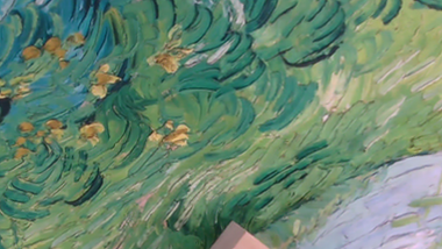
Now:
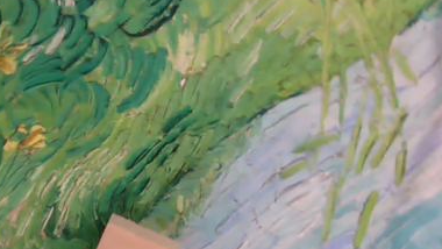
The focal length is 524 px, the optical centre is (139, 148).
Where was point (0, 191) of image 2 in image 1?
[136, 176]
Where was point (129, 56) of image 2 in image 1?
[282, 82]
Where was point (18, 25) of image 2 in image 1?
[188, 30]
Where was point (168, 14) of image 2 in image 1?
[327, 53]
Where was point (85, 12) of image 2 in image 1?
[252, 33]
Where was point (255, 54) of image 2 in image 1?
[396, 108]
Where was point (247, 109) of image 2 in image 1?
[377, 157]
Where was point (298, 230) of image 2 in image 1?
out of view
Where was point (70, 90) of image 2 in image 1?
[221, 100]
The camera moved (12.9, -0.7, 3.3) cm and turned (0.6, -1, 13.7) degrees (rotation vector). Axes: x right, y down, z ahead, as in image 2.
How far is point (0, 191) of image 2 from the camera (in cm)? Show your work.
Match in image 1: (136, 176)
Lens distortion: small
Without the rotation = (136, 176) rotated by (-0.6, 1, -13.7) degrees = (152, 180)
Shift in x = 152 - 0 = 152 px
Pixels from centre = 152 - 139 = 13 px
Depth = (focal length × move right - pixels from centre × move ahead) / shift = (524 × 12.9 - 13 × 3.3) / 152 = (6759.6 - 42.9) / 152 = 6716.7 / 152 = 44.2 cm
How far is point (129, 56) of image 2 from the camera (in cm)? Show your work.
Match in image 1: (282, 82)
Lens distortion: small
Without the rotation = (282, 82) rotated by (-0.6, 1, -13.7) degrees = (272, 54)
Shift in x = 272 - 129 = 143 px
Pixels from centre = 272 - 139 = 133 px
Depth = (focal length × move right - pixels from centre × move ahead) / shift = (524 × 12.9 - 133 × 3.3) / 143 = (6759.6 - 438.9) / 143 = 6320.7 / 143 = 44.2 cm
